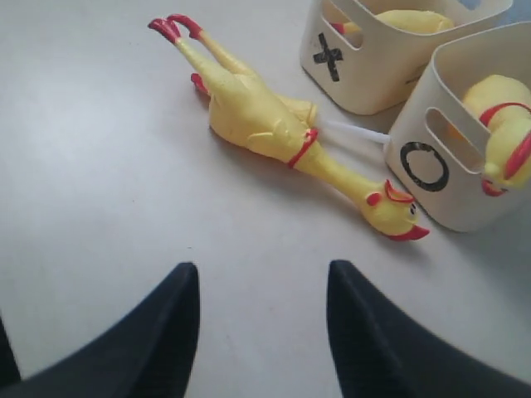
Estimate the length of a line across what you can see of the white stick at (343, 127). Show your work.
Real span ≈ 9.0 cm
Opposite edges: (318, 120), (389, 140)
Span in pixels = √((389 − 318)² + (140 − 120)²) = 74 px
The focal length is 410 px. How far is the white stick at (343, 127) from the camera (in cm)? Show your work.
Distance from the camera = focal length × real span / span in pixels = 410 × 9.0 / 74 = 49.9 cm
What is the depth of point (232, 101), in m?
0.44
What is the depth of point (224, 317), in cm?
38.0
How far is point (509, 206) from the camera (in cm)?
42.4
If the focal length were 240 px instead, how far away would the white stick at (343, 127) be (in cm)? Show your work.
Distance from the camera = focal length × real span / span in pixels = 240 × 9.0 / 74 = 29.2 cm
